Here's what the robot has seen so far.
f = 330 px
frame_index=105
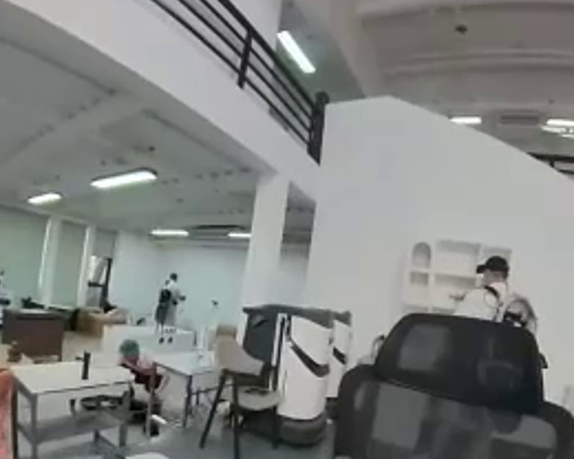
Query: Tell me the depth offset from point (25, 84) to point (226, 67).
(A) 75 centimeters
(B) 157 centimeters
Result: (A)
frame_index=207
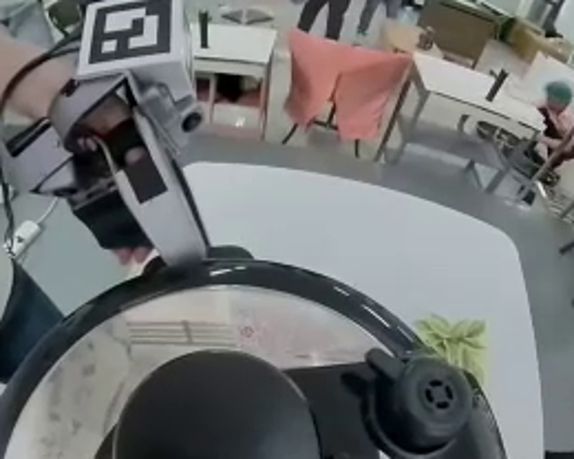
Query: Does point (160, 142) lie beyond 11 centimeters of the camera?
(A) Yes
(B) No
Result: (A)
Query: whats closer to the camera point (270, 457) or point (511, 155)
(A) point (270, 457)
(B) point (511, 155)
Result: (A)
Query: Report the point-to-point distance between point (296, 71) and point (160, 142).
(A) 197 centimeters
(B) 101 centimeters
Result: (A)
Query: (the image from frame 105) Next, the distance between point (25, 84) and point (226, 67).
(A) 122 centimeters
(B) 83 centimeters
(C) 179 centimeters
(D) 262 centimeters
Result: (C)
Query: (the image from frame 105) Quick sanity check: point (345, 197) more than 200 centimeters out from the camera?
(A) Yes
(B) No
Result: (A)
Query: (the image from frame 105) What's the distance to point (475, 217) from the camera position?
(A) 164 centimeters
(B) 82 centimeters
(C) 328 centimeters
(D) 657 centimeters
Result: (C)
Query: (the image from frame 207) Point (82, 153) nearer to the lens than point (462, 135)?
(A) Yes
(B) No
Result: (A)
